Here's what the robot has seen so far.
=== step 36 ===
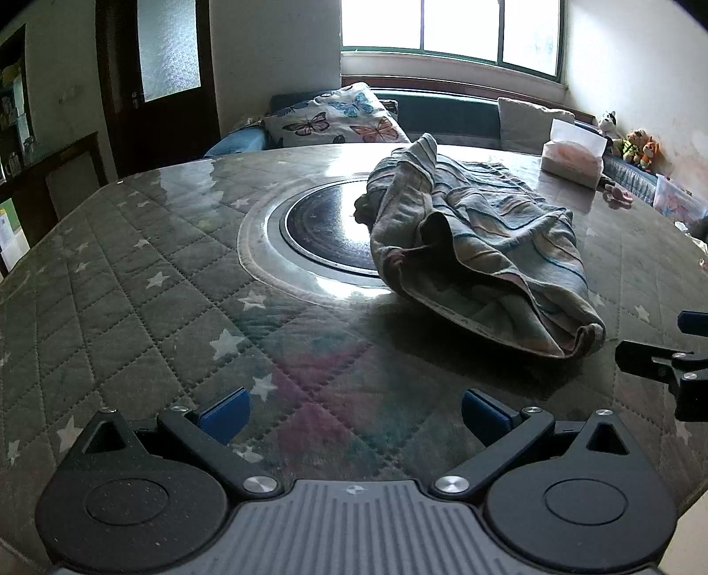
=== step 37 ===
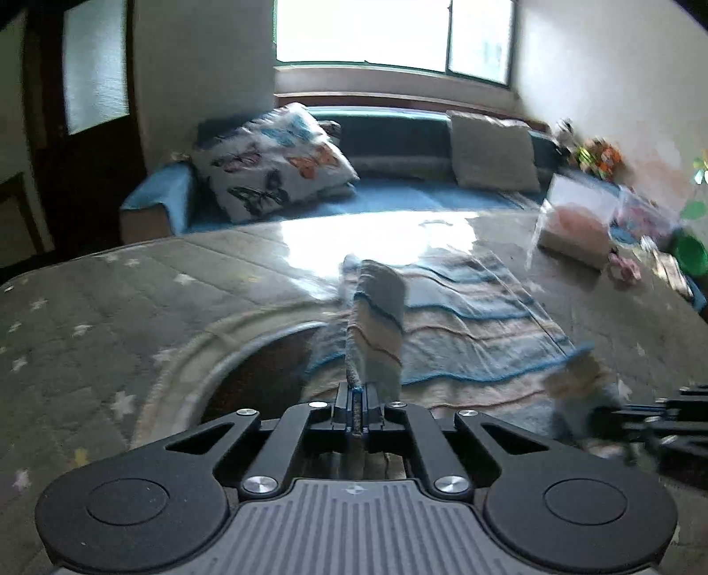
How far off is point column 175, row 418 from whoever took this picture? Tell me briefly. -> 19.8 cm, roughly.
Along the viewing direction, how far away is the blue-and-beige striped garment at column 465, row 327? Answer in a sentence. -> It's roughly 27.7 cm from the lens.
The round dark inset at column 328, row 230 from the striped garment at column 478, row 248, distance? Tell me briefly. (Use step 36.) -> About 14.6 cm, straight-line.
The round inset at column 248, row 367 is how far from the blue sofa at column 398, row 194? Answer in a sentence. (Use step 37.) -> I get 140.6 cm.
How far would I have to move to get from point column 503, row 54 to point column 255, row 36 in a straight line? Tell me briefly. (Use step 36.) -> Roughly 205.8 cm in a straight line.
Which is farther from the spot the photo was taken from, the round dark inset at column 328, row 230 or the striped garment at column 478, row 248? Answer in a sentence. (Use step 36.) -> That's the round dark inset.
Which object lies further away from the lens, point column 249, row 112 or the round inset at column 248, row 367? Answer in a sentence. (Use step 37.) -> Point column 249, row 112 lies farther out.
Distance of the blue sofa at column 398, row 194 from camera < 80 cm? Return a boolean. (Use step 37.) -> False
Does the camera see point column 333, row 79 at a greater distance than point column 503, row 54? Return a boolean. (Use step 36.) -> False
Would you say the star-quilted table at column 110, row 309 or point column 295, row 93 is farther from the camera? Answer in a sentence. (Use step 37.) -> Point column 295, row 93 is the farther one.
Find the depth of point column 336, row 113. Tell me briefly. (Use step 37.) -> About 150.4 cm.
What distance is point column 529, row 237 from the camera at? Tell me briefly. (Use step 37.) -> Estimated at 44.5 cm.
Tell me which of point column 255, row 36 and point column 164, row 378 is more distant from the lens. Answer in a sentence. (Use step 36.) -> I think point column 255, row 36.
